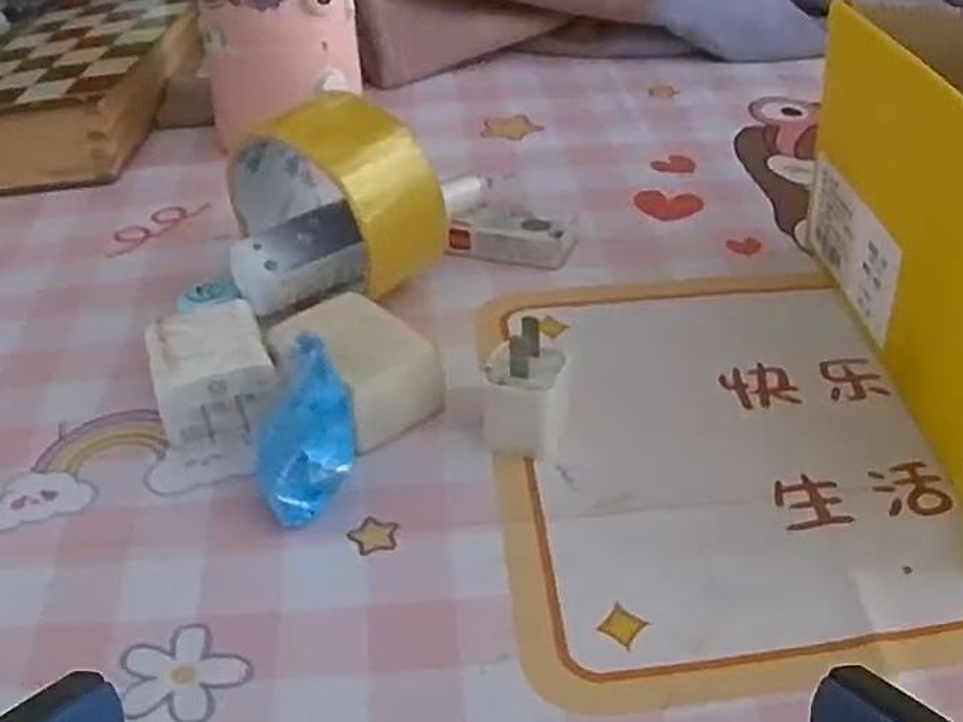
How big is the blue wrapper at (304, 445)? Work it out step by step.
True span ≈ 5.2 cm
Edge pixels: (274, 517), (336, 373)
Span in pixels = √((336 - 274)² + (517 - 373)²) = 157 px
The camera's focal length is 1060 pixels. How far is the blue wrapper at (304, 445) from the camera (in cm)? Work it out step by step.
Depth = focal length × true span / span in pixels = 1060 × 5.2 / 157 = 35.1 cm
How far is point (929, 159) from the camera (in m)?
0.343
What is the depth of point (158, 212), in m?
0.537
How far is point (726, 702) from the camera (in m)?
0.284
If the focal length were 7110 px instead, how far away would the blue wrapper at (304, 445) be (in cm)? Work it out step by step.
Depth = focal length × true span / span in pixels = 7110 × 5.2 / 157 = 235.5 cm
